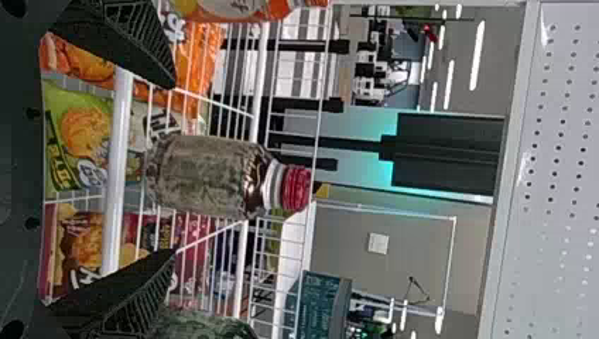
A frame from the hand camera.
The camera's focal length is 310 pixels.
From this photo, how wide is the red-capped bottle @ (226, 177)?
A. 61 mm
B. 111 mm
A. 61 mm
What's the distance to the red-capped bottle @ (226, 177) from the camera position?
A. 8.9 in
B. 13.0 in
A. 8.9 in
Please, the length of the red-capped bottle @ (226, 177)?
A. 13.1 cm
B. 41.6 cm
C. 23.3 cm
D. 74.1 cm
A. 13.1 cm
